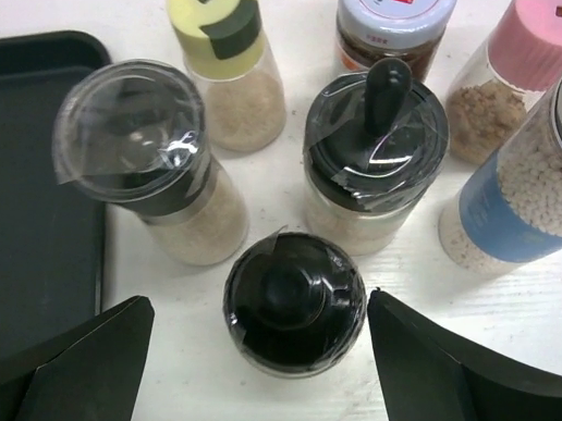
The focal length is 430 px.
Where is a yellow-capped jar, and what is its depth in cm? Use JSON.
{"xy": [214, 22], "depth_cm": 20.8}
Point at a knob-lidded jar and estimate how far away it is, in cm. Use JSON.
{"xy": [375, 125], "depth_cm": 17.3}
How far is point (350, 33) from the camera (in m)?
0.23
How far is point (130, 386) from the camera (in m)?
0.13
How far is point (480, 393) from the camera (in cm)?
6.8
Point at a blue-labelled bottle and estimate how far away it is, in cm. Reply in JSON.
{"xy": [533, 200], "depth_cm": 17.4}
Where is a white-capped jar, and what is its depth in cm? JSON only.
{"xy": [398, 5], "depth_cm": 21.6}
